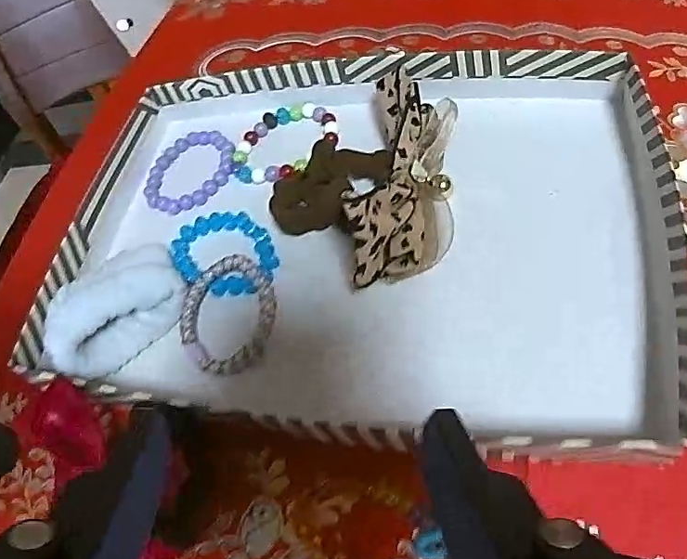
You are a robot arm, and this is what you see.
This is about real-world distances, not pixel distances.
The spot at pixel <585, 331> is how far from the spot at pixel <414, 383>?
approx. 8.3 centimeters
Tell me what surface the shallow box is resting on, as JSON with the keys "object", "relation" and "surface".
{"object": "shallow box", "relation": "on", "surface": "red patterned cloth"}
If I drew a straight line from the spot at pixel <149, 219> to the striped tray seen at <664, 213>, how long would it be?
approx. 30.2 centimeters
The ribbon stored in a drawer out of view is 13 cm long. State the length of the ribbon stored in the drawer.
13 cm
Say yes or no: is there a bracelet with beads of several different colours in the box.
Yes, there is.
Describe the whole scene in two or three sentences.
A shallow white box with a striped rim sits on a red patterned cloth. Its left side and middle hold beaded bracelets, a braided loop, a fluffy pale band and hair ties, one with a leopard-print bow, while the right side is empty. Two dark gripper fingers show at the bottom of the view.
